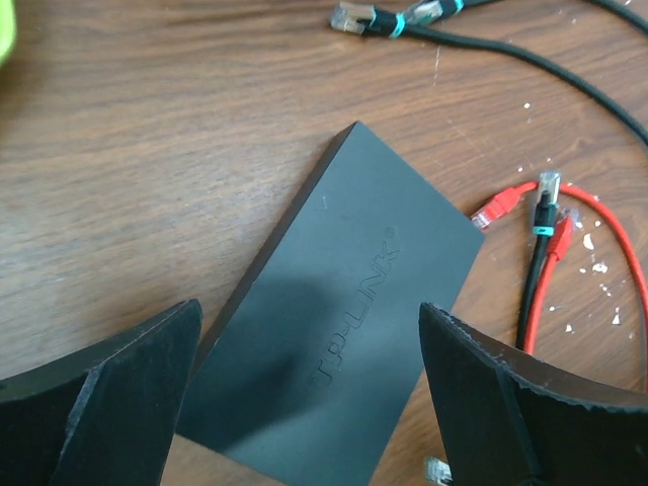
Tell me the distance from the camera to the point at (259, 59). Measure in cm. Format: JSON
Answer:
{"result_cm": 19.8}
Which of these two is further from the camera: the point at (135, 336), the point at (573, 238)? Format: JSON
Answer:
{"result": "point at (573, 238)"}
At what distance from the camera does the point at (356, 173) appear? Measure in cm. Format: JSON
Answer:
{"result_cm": 19.1}
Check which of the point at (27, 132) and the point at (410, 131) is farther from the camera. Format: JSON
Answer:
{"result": "point at (410, 131)"}
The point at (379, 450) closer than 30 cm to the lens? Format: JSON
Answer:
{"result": true}
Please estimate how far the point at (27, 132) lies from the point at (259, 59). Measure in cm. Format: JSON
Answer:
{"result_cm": 10.7}
